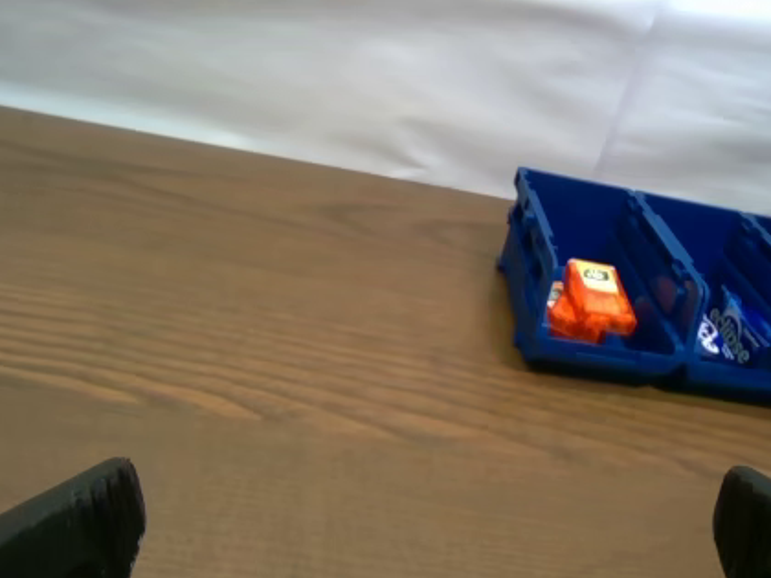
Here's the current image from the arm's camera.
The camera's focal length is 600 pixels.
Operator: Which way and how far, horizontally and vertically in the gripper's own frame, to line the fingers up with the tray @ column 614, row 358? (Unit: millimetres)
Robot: right: 110 mm / down: 140 mm
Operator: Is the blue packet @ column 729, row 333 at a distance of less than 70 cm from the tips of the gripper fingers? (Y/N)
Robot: Y
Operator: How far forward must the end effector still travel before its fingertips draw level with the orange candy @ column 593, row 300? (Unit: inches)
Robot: 11.5 in
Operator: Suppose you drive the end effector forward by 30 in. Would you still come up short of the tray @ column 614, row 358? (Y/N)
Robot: N
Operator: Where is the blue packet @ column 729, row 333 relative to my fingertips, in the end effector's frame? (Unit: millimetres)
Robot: right: 215 mm / down: 159 mm / forward: 325 mm
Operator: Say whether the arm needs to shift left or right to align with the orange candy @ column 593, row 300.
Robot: right
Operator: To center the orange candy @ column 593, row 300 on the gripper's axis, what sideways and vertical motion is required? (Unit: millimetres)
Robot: right: 101 mm / down: 117 mm
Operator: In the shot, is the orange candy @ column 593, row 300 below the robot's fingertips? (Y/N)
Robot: N
